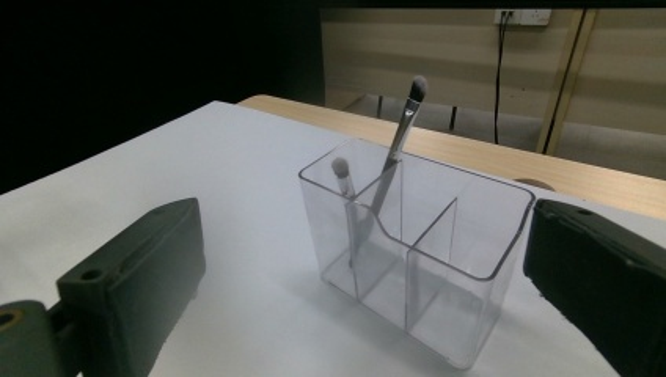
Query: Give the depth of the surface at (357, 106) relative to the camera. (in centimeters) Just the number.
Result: 219.9
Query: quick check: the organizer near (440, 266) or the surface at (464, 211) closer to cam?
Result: organizer near (440, 266)
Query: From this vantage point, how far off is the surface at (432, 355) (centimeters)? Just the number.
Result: 21.8
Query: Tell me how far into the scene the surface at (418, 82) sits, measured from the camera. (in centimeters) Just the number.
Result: 20.5
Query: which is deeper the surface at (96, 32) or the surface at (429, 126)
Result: surface at (429, 126)
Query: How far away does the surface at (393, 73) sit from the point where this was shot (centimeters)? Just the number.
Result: 155.5
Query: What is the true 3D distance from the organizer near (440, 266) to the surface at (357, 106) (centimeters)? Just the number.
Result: 210.7
